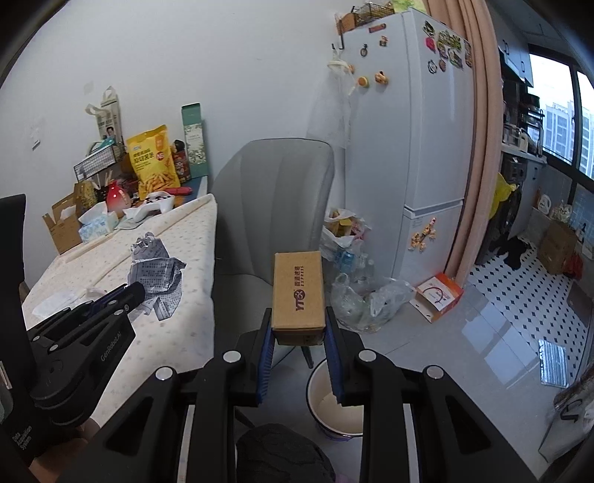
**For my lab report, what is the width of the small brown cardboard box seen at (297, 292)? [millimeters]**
25

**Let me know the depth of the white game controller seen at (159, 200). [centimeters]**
59.8

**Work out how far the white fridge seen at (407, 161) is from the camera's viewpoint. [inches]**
30.2

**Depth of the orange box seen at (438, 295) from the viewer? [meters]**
1.048

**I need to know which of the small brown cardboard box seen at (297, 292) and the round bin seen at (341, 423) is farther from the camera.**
round bin

